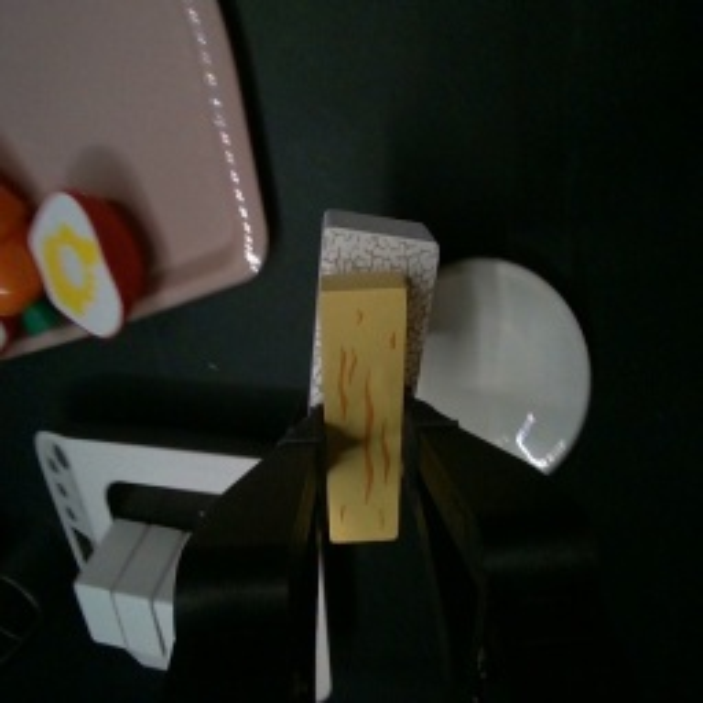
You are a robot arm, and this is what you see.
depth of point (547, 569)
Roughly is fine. 0.07 metres
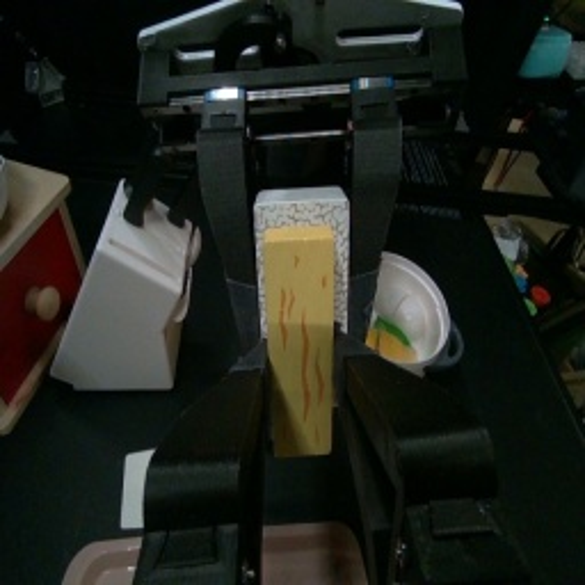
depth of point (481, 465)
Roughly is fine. 0.07 metres
